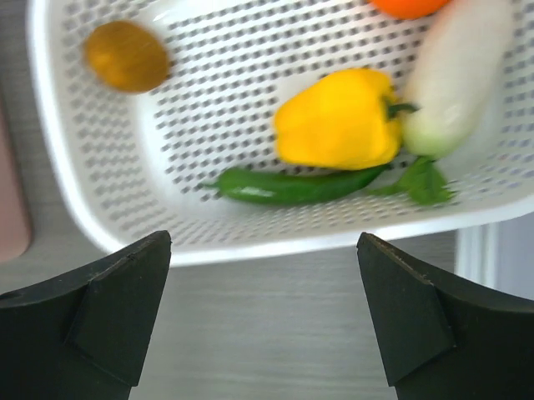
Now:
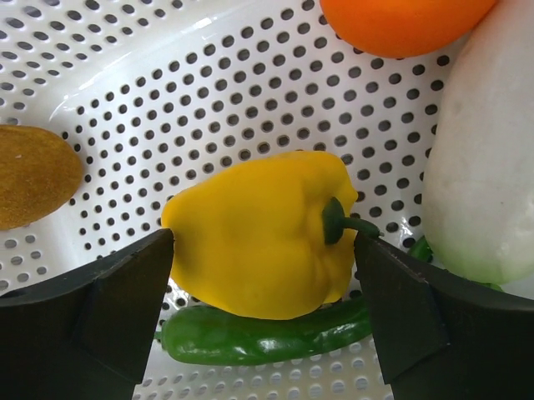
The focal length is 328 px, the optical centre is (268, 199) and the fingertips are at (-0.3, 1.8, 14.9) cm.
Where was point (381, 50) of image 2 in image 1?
[393, 12]
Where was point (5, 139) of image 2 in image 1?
[135, 33]
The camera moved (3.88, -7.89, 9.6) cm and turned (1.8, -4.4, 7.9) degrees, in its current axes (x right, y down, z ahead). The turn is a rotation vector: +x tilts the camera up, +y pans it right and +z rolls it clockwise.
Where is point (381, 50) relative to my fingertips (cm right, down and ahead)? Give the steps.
In image 1: (393, 12)
Lens distortion: small
Without the rotation = (393, 12) rotated by (-1.8, 4.4, -7.9) degrees = (393, 3)
Parallax in y = 3 − 50 = -47 px
Pixels from centre = 3 − 199 = -196 px
Depth = (focal length × move down − pixels from centre × move ahead) / parallax = (328 × (-7.89) − (-196) × 9.6) / (-47) = (-2587.92 − (-1881.6)) / (-47) = -706.32 / (-47) = 15.0 cm
Right of the camera ≈ 5.3 cm
Down from the camera ≈ -7.0 cm
From the fingertips = (right, down, depth) − fingertips = (5.3, -7.0, 15.0) − (-0.3, 1.8, 14.9) = (5.6, -8.8, 0.1) cm
Would closing now pinch that exact spot? no
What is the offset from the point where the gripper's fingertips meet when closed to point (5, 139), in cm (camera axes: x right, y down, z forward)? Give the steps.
In image 1: (135, 33)
Lens distortion: small
Without the rotation = (135, 33) rotated by (-1.8, 4.4, -7.9) degrees = (145, 68)
Parallax in x = 145 − 5 = 140 px
Pixels from centre = 145 − 268 = -123 px
Depth = (focal length × move right − pixels from centre × move ahead) / parallax = (328 × 3.88 − (-123) × 9.6) / 140 = (1272.64 − (-1180.8)) / 140 = 2453.44 / 140 = 17.5 cm
Right of the camera ≈ -14.2 cm
Down from the camera ≈ -3.3 cm
From the fingertips = (right, down, depth) − fingertips = (-14.2, -3.3, 17.5) − (-0.3, 1.8, 14.9) = (-13.9, -5.1, 2.6) cm
Would closing now pinch that exact spot? no
